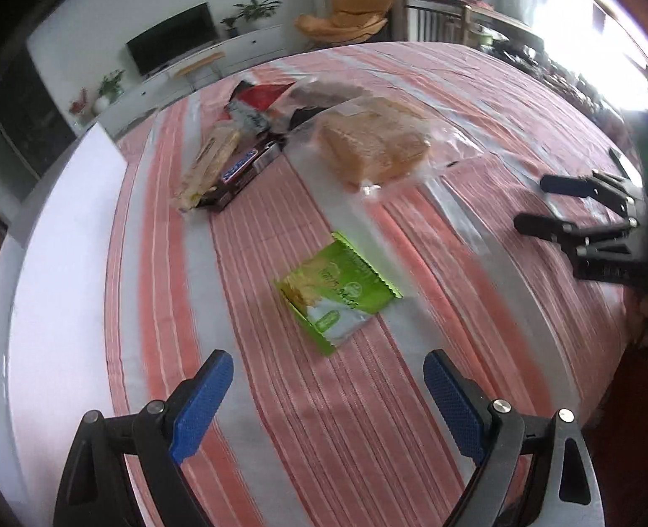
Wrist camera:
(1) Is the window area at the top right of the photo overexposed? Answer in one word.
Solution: Yes
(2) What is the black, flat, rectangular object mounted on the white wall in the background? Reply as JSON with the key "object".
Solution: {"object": "television"}
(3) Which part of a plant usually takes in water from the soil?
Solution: The roots
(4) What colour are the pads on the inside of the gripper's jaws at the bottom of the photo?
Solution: Dark blue
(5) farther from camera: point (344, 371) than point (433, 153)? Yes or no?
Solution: No
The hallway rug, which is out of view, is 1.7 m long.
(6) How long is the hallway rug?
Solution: The hallway rug is 1.7 m long.
